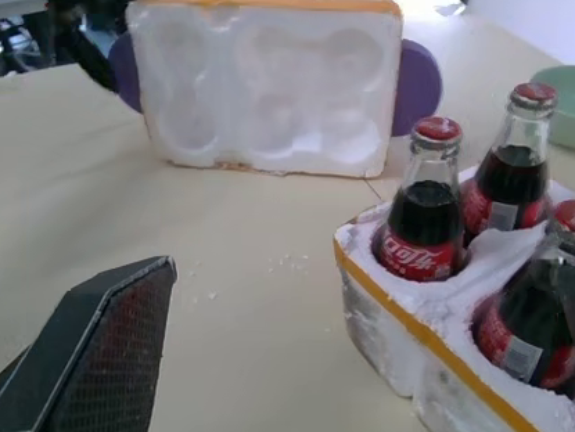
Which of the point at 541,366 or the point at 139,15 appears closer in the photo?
the point at 541,366

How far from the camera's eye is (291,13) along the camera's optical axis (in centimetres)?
48.4

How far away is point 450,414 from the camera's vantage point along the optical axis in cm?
31.6

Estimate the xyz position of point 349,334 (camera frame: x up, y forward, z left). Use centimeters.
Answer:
(-8.8, 40.0, -4.6)

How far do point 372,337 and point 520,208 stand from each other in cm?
13.2

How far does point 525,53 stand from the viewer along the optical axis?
31.98 inches

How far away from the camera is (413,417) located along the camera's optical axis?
1.183 feet

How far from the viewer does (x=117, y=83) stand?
58.3 cm

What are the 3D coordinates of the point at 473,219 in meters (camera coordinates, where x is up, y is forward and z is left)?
(-0.003, 0.383, -0.130)

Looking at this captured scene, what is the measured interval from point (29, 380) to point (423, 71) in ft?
1.817

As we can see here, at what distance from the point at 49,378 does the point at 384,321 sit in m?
0.302

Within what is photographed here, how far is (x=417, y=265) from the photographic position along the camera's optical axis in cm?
33.9

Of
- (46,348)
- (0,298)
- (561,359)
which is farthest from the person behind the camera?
(0,298)

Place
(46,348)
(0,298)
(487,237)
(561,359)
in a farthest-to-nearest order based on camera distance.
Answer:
1. (0,298)
2. (487,237)
3. (561,359)
4. (46,348)

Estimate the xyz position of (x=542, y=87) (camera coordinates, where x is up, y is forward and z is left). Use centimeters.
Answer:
(8.2, 35.4, -16.3)

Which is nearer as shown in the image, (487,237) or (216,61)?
(487,237)

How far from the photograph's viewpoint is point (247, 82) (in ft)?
1.741

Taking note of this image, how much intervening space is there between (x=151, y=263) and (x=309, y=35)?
1.454 feet

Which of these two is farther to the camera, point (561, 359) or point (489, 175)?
point (489, 175)

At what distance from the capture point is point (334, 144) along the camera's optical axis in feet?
1.839

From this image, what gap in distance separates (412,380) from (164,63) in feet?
1.204

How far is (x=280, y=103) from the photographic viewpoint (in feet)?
1.774

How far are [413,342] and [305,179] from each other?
295 millimetres
